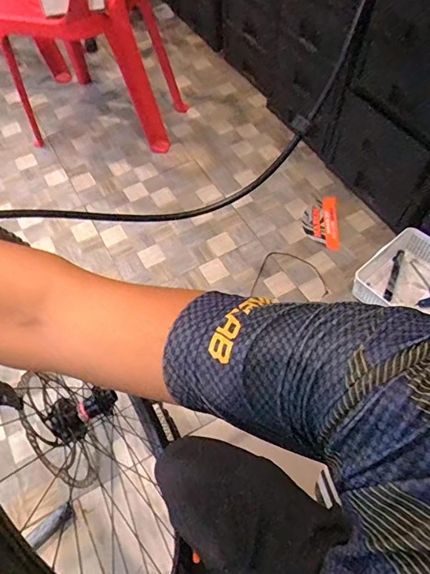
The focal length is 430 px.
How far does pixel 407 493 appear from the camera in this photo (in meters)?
0.208

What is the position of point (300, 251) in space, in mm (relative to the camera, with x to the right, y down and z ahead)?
(242, -102, 1230)

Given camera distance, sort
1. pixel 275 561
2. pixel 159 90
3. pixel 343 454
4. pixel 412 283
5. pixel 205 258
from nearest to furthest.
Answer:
1. pixel 343 454
2. pixel 275 561
3. pixel 412 283
4. pixel 205 258
5. pixel 159 90

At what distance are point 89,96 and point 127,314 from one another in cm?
169.0

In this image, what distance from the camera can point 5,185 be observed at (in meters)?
1.440

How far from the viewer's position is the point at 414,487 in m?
0.206

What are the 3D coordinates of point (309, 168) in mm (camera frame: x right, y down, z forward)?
(307, -386, 1408)

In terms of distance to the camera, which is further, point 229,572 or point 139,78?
point 139,78

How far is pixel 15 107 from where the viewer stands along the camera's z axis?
1.674 meters

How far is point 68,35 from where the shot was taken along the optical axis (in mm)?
1182

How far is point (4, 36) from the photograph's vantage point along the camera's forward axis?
1268mm

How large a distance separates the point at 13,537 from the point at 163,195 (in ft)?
3.602

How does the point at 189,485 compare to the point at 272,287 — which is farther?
the point at 272,287

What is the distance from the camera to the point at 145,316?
270 mm

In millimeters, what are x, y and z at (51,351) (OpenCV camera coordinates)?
(-108, 43, 284)

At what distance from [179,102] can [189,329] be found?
4.958ft

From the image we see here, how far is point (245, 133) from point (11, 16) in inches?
30.34

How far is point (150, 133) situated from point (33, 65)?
0.755m

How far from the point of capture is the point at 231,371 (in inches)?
10.19

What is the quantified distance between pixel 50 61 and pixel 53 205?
75.8 cm

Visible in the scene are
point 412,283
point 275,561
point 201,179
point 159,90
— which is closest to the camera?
point 275,561

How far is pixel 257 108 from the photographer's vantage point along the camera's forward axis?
5.047 ft
